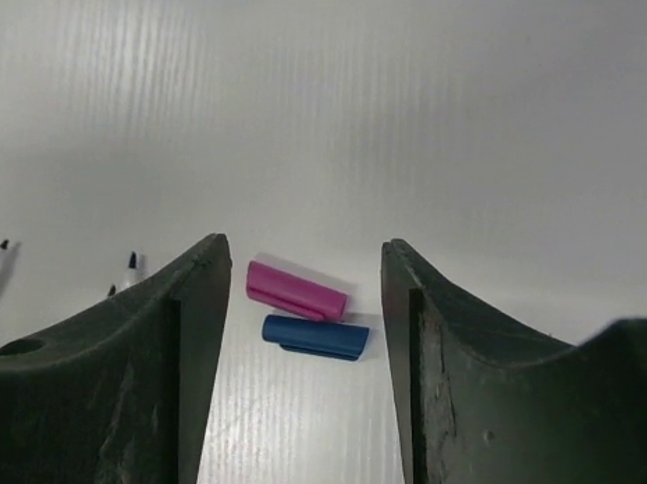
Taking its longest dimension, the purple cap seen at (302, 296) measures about four centimetres.
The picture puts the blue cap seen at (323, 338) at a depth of twenty-one centimetres.
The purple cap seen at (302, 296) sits twenty-one centimetres from the camera.
